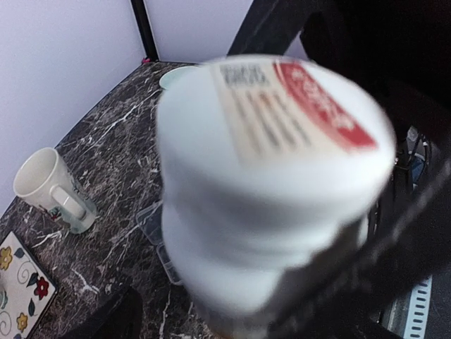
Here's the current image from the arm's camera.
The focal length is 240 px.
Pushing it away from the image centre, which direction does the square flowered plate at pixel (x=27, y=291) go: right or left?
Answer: left
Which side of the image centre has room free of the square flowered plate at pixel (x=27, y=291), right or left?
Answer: right
